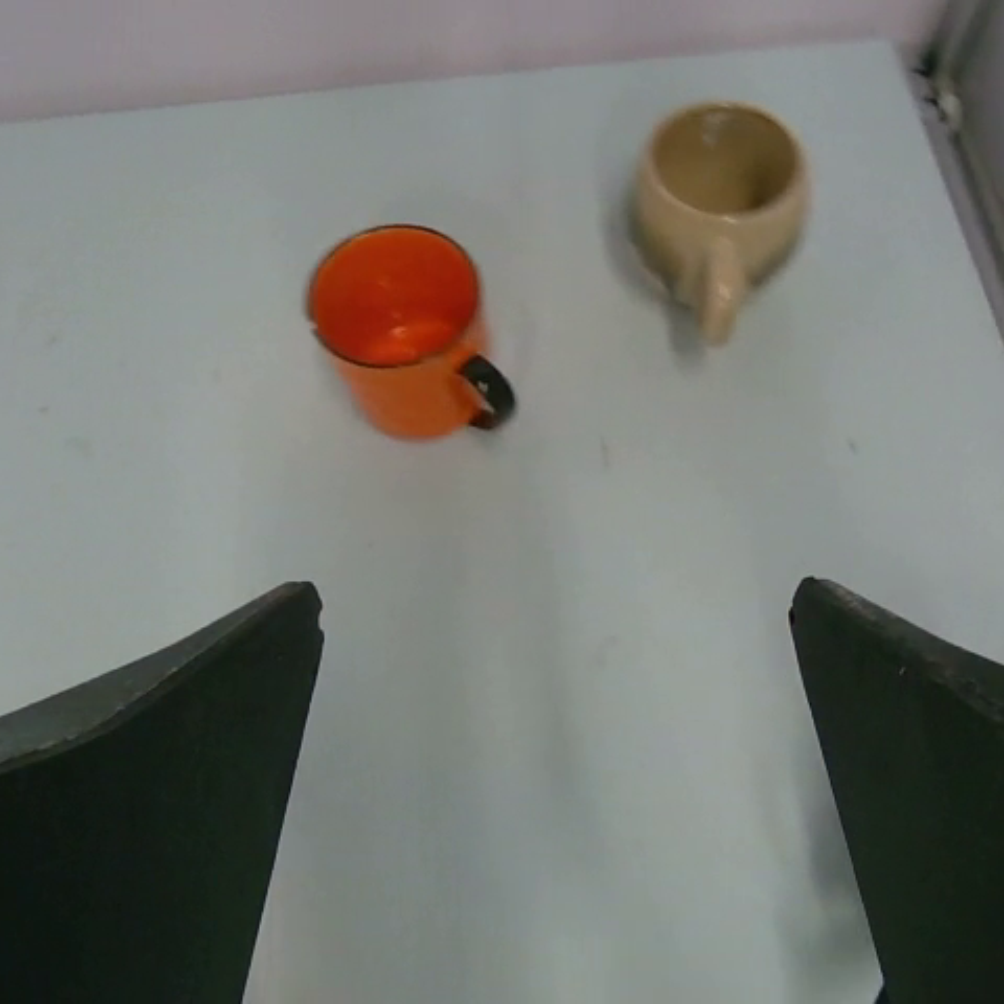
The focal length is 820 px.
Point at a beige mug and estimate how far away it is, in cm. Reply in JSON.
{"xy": [722, 193], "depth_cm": 48.3}
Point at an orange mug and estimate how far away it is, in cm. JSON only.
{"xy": [398, 331], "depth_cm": 47.8}
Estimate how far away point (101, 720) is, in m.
0.086
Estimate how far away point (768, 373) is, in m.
0.478
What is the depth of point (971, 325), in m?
0.486
